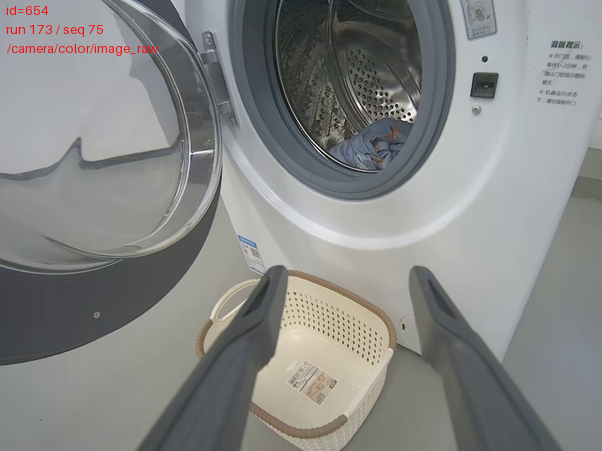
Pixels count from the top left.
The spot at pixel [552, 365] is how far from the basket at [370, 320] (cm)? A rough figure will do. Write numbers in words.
thirty-two centimetres
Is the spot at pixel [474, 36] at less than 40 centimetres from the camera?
yes
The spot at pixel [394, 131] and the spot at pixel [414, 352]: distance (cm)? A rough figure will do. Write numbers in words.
thirty-nine centimetres
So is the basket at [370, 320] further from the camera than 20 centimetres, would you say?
yes
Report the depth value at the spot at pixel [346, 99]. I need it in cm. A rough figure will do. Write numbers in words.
sixty-seven centimetres
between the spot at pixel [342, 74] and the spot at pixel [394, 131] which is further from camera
the spot at pixel [342, 74]
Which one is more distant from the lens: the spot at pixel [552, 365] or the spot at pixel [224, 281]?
the spot at pixel [224, 281]
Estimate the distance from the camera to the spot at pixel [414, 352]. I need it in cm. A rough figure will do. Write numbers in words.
fifty-three centimetres
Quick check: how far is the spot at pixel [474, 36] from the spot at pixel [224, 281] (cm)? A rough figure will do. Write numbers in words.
seventy-one centimetres
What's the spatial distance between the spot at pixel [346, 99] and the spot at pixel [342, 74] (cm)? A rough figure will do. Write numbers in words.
five centimetres
